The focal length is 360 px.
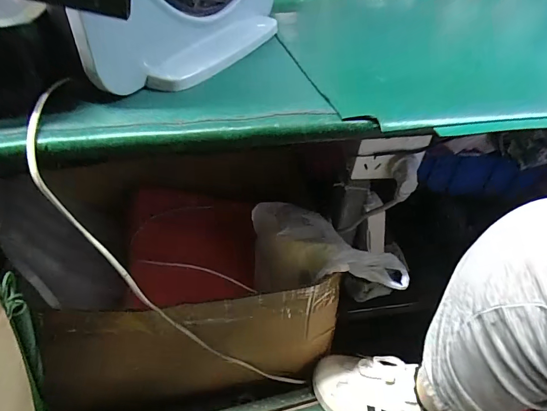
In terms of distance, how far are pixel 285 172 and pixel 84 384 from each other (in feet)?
1.448

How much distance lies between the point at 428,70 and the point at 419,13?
18.6 cm

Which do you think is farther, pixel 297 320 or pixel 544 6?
pixel 544 6

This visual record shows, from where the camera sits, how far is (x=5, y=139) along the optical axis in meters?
0.286

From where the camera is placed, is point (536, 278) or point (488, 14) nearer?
point (536, 278)

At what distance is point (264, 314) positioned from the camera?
486mm

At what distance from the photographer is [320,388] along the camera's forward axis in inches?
22.79

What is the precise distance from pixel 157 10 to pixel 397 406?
58.6 centimetres

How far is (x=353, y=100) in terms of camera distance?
3.313ft

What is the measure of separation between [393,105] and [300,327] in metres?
0.778

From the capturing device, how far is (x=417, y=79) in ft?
3.297

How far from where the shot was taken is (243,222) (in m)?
0.654

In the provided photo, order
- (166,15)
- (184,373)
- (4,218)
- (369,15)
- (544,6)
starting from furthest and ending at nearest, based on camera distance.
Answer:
(544,6), (369,15), (184,373), (4,218), (166,15)

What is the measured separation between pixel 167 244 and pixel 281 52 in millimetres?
384

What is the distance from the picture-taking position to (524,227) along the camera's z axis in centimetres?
32.0

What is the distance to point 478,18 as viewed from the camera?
90.2 centimetres

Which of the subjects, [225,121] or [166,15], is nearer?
[225,121]

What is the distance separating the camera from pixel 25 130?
29.2cm

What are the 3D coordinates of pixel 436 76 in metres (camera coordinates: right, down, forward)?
(0.458, -0.363, 1.002)

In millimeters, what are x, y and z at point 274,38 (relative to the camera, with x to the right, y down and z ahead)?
(1, -233, 498)

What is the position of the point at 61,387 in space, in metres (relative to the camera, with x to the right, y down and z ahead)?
(-0.309, 0.265, 0.518)

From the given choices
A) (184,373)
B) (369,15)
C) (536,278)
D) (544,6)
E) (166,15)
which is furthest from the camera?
(544,6)

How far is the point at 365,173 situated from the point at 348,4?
1.544 feet
